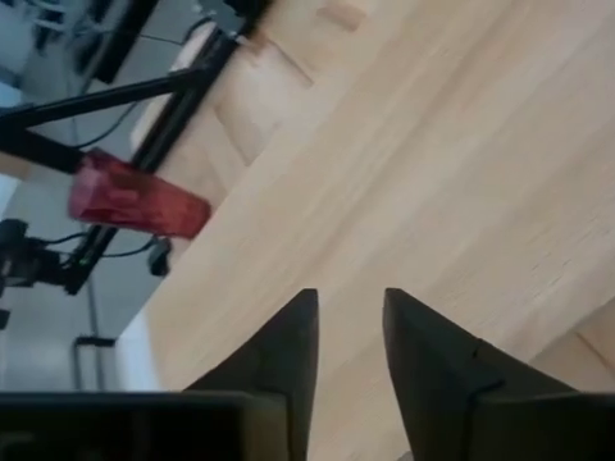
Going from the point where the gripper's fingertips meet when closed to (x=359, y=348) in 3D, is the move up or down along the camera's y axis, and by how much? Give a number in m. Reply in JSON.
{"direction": "down", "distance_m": 0.034}

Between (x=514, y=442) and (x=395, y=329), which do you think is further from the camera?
(x=395, y=329)

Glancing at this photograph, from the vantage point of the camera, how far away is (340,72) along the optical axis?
24.2cm

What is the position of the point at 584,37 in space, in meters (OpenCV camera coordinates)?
(0.105, -0.073, 0.154)

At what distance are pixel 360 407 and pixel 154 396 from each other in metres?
0.16

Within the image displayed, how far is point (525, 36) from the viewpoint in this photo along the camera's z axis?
16.9cm

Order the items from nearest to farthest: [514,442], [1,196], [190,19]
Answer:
[514,442] < [190,19] < [1,196]

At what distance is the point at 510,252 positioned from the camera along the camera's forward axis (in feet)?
0.50

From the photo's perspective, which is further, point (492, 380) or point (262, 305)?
point (262, 305)

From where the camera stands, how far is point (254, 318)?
0.762ft

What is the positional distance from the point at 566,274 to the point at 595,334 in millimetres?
147

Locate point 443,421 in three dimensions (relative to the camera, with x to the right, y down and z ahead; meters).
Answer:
(0.023, 0.033, 0.070)

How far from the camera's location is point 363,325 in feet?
0.61

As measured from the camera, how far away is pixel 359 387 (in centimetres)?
18.0

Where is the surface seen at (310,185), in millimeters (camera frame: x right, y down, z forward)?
(2, -25, 232)

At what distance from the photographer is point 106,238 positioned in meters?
0.79

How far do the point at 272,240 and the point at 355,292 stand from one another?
0.07 m

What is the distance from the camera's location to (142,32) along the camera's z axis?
1.01 meters

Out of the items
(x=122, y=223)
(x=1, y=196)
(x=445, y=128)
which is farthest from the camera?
(x=1, y=196)

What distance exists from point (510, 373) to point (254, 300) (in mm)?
184

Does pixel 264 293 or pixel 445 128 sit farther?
pixel 264 293

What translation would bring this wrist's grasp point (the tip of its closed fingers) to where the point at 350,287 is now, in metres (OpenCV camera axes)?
(0.007, 0.008, 0.088)

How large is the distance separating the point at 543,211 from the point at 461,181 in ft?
0.12

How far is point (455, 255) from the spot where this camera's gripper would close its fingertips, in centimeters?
7.5

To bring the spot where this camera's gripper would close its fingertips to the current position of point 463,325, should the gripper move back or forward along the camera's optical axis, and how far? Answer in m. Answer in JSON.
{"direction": "forward", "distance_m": 0.049}

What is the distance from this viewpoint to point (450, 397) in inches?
2.64

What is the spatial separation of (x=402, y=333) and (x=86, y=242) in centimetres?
86.9
